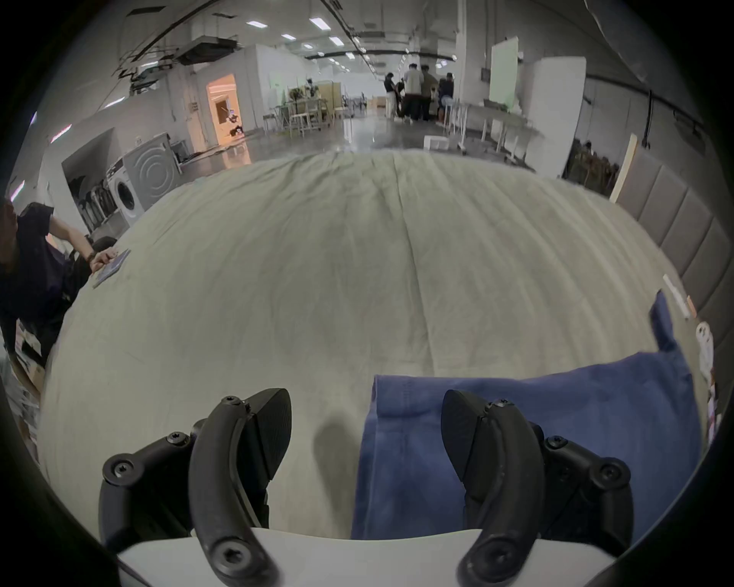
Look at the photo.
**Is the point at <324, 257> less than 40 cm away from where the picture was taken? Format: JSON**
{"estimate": true}

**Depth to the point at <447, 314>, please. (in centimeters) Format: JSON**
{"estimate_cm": 17.1}

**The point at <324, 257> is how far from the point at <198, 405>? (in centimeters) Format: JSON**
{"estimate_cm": 18.2}

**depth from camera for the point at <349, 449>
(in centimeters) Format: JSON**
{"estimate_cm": 10.9}

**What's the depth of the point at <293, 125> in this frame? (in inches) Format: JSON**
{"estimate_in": 149.8}

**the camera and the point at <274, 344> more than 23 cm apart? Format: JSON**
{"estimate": false}

